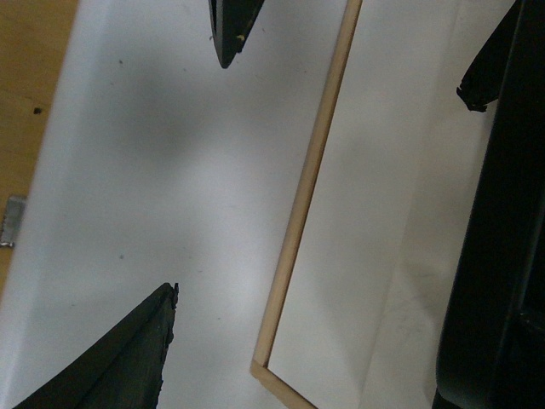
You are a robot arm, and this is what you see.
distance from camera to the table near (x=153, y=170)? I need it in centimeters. 19.8 cm
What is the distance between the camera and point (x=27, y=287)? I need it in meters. 0.168 m
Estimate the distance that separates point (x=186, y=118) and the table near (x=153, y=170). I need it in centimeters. 3.8 cm
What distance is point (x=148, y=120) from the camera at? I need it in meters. 0.194 m
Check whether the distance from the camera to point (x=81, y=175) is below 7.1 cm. no
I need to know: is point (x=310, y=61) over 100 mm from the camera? yes
